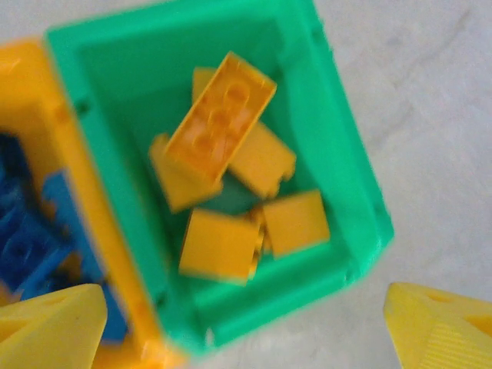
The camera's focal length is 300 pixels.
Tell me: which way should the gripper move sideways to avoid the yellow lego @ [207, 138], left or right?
right

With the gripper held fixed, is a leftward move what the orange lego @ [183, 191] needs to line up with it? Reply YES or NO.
NO

